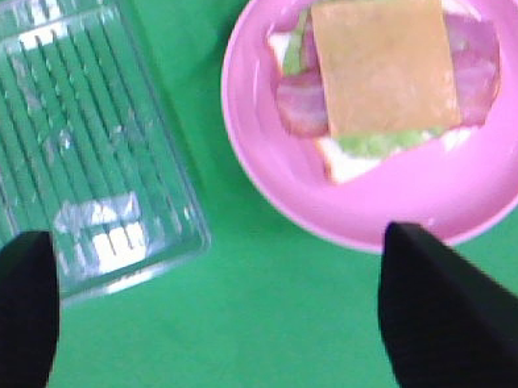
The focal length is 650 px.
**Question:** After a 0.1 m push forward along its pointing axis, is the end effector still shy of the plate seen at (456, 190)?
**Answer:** Yes

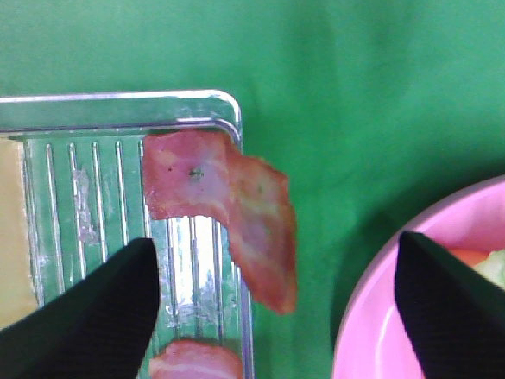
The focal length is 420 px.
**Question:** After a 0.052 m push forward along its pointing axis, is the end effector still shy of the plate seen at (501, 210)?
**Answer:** Yes

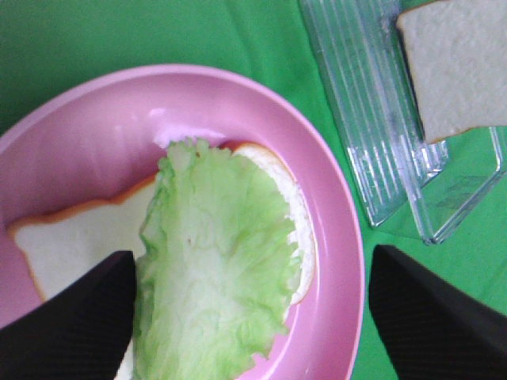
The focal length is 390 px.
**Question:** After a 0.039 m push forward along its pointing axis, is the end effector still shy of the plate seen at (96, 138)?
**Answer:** Yes

